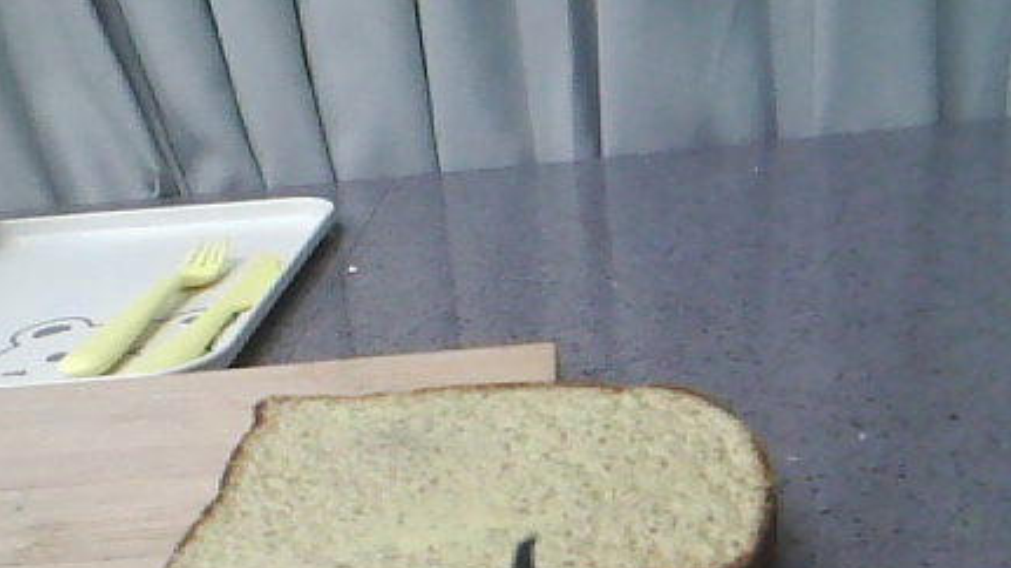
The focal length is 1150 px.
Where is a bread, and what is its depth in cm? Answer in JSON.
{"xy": [486, 508], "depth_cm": 27.4}
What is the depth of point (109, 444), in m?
0.376
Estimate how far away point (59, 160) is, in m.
0.797
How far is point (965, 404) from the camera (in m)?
0.372
